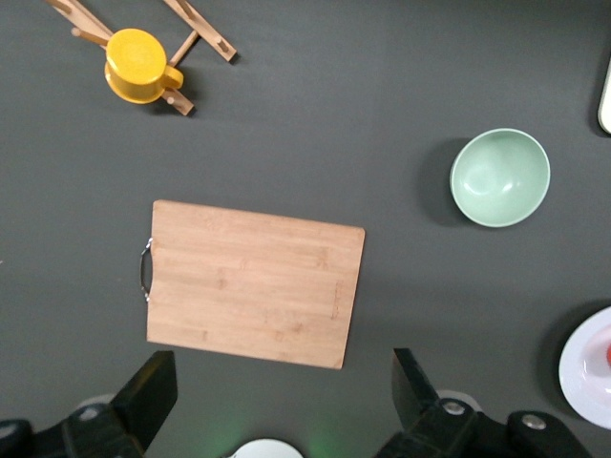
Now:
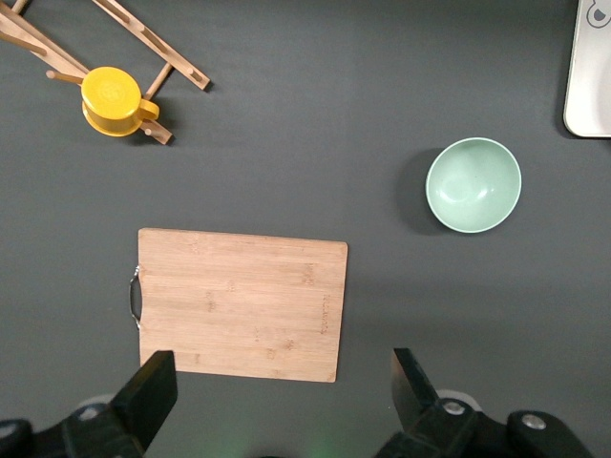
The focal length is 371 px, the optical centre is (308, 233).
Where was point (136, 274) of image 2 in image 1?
[148, 246]
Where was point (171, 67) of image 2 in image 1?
[197, 35]
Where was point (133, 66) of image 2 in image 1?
[157, 31]
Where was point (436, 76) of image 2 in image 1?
[470, 63]
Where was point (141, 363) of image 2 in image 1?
[148, 338]
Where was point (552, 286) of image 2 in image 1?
[569, 287]
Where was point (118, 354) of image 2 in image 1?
[125, 326]
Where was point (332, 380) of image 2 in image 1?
[339, 366]
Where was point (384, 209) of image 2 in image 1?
[405, 197]
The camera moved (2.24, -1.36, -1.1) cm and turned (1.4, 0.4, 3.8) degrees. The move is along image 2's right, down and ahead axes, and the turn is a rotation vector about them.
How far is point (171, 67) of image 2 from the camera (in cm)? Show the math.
Same point in image 1: (197, 35)
Lens distortion: small
Without the rotation = (197, 35) rotated by (-1.4, -0.4, -3.8) degrees = (183, 54)
Parallax in y = 54 - 67 = -13 px
Pixels from centre = 54 - 233 = -179 px
Depth = (focal length * move down - pixels from centre * move ahead) / parallax = (371 * (-1.36) - (-179) * (-1.1)) / (-13) = (-504.56 - 196.9) / (-13) = -701.46 / (-13) = 54.0 cm
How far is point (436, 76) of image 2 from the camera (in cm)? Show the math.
Same point in image 1: (470, 63)
Lens distortion: small
Without the rotation = (470, 63) rotated by (-1.4, -0.4, -3.8) degrees = (454, 64)
Parallax in x = 454 - 436 = 18 px
Pixels from centre = 454 - 308 = 146 px
Depth = (focal length * move right - pixels from centre * move ahead) / parallax = (371 * 2.24 - 146 * (-1.1)) / 18 = (831.04 - (-160.6)) / 18 = 991.64 / 18 = 55.1 cm
